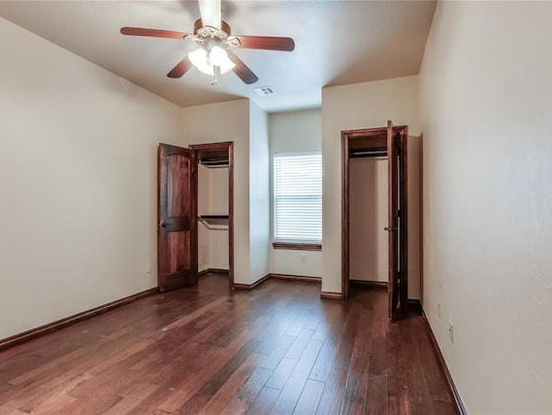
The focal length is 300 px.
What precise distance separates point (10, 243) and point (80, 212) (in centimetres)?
68

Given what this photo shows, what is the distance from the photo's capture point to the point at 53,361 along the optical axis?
233 cm

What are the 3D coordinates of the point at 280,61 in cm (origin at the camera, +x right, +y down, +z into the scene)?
(5, -153, 318)

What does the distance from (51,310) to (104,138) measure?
6.02ft

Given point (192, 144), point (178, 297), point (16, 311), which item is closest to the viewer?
point (16, 311)

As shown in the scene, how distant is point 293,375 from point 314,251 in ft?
8.90

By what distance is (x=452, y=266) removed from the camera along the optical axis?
1894 mm

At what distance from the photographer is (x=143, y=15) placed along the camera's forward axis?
95.8 inches

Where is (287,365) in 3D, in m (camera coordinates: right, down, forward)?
(0.09, 1.15, 2.20)

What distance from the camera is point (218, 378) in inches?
80.4

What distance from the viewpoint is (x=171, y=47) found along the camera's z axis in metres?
2.92

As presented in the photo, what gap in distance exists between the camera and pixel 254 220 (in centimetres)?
444

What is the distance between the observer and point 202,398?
1.82 metres

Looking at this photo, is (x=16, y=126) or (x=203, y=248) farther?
(x=203, y=248)

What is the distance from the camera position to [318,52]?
300 cm

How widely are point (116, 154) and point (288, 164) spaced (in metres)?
2.43

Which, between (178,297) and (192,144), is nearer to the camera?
(178,297)

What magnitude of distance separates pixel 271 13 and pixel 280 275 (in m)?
3.63

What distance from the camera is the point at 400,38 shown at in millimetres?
2724

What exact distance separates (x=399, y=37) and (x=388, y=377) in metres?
2.79

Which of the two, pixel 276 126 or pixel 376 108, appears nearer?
pixel 376 108

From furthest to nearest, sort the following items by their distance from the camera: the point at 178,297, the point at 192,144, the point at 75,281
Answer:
1. the point at 192,144
2. the point at 178,297
3. the point at 75,281

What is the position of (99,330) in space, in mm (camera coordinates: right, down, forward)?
(-1660, 1161, 2894)
